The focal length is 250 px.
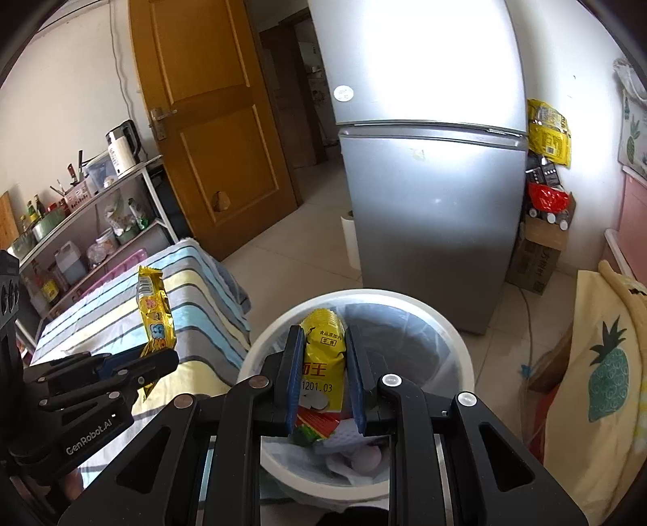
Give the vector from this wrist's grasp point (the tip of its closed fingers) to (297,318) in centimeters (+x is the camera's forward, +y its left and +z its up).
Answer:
(18.2, 3.2, -2.2)

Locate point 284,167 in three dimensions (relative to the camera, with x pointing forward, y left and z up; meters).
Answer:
(1.594, 0.253, 0.715)

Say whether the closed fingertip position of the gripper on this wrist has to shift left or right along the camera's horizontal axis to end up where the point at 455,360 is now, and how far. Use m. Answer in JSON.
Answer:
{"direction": "right", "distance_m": 0.134}

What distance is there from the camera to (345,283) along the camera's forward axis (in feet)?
3.442

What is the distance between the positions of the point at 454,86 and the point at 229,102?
4.213 ft

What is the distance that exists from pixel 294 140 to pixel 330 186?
1099mm

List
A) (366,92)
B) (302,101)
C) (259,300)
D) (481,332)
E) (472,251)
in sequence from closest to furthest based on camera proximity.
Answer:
(366,92) < (472,251) < (481,332) < (259,300) < (302,101)

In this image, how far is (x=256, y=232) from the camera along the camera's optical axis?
5.164 ft

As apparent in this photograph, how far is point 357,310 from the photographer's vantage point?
0.322 meters

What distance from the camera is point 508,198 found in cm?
40.1

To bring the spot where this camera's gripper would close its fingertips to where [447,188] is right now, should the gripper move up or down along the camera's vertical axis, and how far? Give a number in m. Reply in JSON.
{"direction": "up", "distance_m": 0.224}

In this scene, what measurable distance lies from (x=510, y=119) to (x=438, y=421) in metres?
0.527

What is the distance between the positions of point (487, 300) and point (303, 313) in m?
0.561

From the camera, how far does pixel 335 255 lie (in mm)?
1232

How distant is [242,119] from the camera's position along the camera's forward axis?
1.238m

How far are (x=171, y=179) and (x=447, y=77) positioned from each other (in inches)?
49.88

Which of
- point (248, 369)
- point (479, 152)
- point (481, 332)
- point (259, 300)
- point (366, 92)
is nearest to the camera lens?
point (248, 369)

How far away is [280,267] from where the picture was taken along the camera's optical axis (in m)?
1.254

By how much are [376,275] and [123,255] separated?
4.427 feet

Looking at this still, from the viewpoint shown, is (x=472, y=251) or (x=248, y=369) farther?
(x=472, y=251)

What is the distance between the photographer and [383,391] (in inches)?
2.92

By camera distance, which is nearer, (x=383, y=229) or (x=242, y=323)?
(x=242, y=323)

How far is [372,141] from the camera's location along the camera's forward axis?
21.45 inches

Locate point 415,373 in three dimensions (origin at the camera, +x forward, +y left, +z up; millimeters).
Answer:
(320, -135, -145)

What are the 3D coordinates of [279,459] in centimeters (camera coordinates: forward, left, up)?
(18.1, 3.9, -17.3)

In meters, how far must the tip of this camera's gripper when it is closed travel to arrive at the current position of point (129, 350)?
0.144
